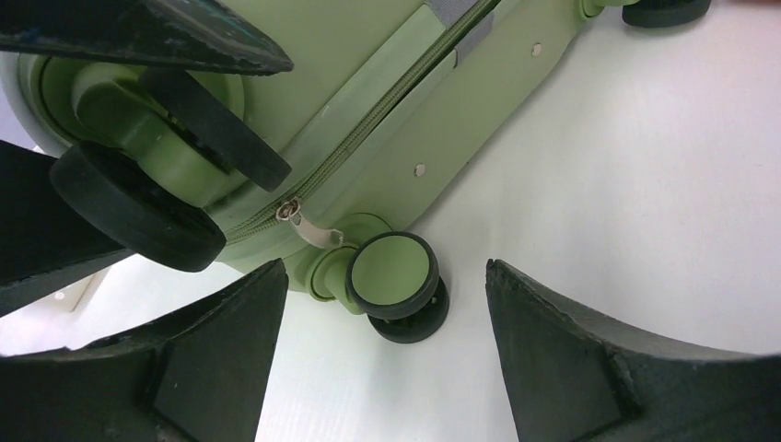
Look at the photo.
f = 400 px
### If you're looking at the caster wheel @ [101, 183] in the image and want to look at the zip @ [264, 220] next, which way do you shift your gaze, left or right?
right

### Counting the caster wheel and the zip @ [264, 220], how many lie further left in the image than the zip @ [264, 220]: none or one?
one

